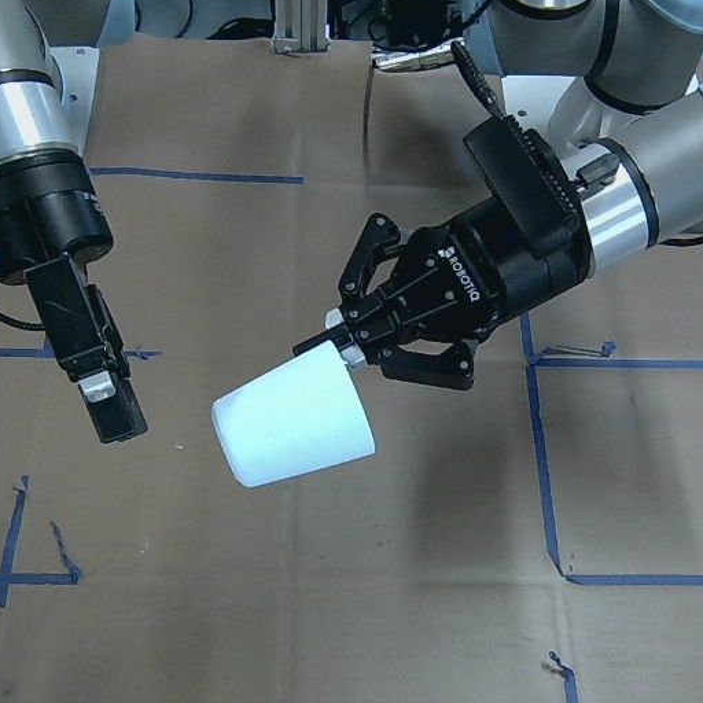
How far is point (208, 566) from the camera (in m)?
0.857
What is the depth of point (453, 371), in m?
0.579
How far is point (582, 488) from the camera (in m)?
0.911
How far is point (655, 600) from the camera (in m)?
0.860
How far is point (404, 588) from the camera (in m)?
0.852
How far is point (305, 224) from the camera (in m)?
1.059
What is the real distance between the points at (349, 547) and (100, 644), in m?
0.231
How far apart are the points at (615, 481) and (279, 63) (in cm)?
65.7
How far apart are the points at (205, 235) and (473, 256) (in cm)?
51.8
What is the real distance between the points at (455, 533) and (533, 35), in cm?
49.1
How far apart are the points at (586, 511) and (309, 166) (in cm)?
51.0
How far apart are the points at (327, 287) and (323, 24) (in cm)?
37.6
